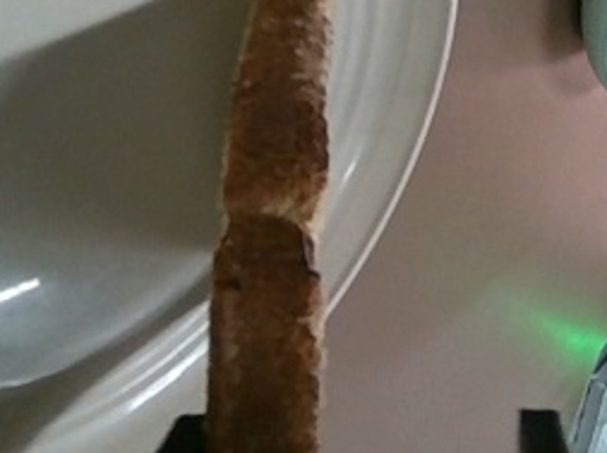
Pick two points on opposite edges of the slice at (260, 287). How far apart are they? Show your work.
Actual size ≈ 1.9 cm
Edge pixels: (212, 286), (323, 289)
Apparent size = sqrt((323 - 212)^2 + (289 - 286)^2) = 111 px
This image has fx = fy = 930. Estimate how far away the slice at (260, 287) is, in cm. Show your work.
Distance = focal length * actual size / apparent size = 930 * 1.9 / 111 = 15.9 cm
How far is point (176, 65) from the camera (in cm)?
21.5
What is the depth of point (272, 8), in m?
0.203
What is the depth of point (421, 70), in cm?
28.0
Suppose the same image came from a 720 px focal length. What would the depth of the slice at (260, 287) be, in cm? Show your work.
Distance = focal length * actual size / apparent size = 720 * 1.9 / 111 = 12.3 cm
